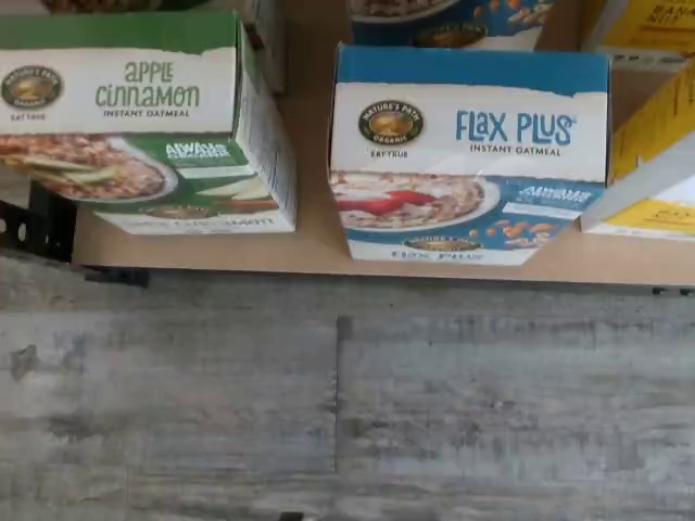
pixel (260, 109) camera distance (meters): 0.35
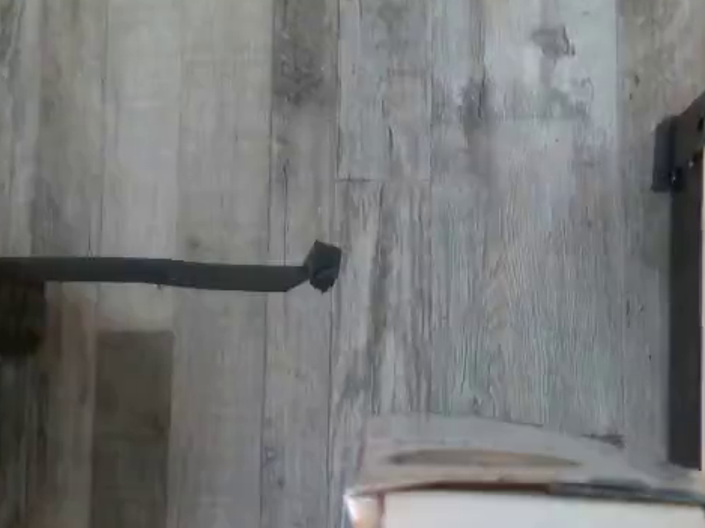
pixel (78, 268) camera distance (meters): 0.65
